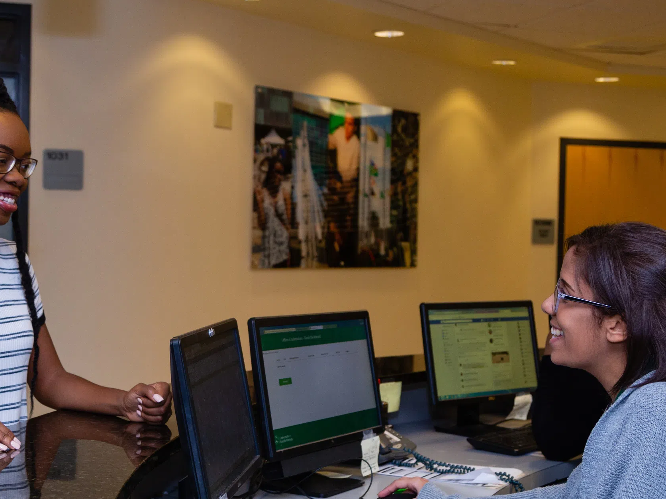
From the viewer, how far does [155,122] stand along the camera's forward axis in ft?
14.5

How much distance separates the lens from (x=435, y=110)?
607 cm

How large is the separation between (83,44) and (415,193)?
8.24ft

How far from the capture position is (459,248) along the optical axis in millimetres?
6348

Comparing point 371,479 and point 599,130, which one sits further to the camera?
point 599,130

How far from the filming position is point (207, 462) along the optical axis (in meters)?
1.58

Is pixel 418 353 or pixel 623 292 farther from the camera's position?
pixel 418 353

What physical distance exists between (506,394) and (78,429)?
191cm

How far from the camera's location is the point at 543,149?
278 inches

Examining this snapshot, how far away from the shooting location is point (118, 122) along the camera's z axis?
4.29 meters

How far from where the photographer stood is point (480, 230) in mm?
6547

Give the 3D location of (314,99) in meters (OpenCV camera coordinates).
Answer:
(-0.11, -0.85, 5.15)

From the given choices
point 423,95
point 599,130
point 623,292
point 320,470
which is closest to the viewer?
point 623,292

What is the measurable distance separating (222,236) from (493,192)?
8.57 ft

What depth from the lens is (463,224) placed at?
637 cm

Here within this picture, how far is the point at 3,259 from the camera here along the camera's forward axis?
6.13 ft

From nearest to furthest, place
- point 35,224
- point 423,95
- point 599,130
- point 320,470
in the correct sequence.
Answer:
point 320,470
point 35,224
point 423,95
point 599,130

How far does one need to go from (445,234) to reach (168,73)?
249cm

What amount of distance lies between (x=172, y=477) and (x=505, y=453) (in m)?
1.28

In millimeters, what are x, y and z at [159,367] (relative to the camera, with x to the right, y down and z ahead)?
(-870, 592, 4470)

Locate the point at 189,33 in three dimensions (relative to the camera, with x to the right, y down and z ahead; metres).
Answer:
(-0.72, -1.09, 4.51)

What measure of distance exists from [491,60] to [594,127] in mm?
1473

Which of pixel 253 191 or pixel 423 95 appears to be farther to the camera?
pixel 423 95
